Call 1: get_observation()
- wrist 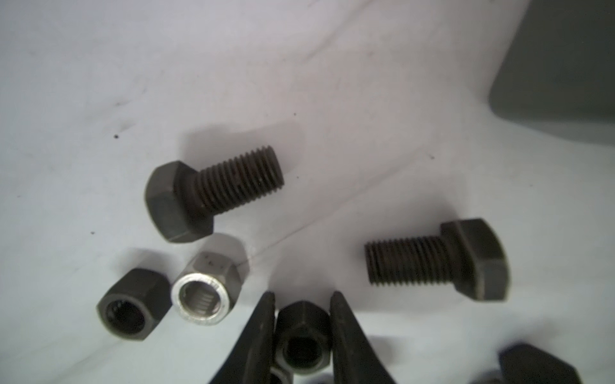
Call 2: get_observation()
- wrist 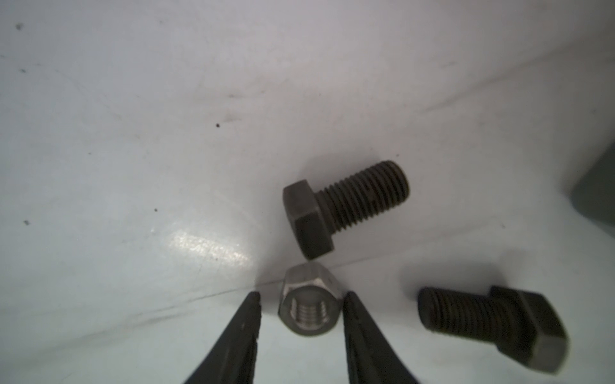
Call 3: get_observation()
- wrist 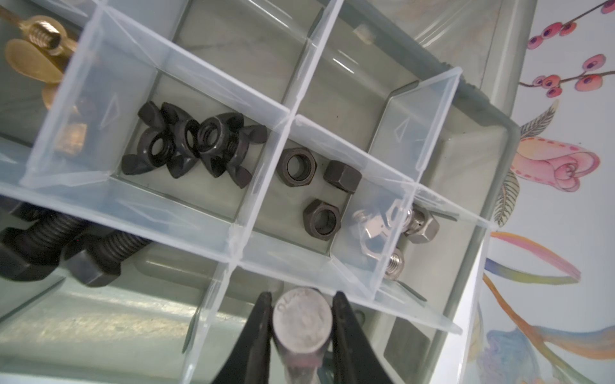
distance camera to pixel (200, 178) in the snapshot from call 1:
0.07 metres
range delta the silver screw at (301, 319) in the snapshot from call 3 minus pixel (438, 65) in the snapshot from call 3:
-0.05 metres
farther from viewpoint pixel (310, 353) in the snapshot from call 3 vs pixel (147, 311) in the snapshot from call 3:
pixel (147, 311) in the snapshot from call 3
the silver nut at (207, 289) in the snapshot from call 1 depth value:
0.09 metres
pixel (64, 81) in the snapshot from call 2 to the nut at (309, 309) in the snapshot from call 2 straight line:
0.12 metres
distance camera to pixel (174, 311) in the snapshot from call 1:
0.10 metres
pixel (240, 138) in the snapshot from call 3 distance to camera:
0.12 metres
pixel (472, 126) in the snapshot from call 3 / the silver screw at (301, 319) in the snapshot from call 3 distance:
0.18 metres
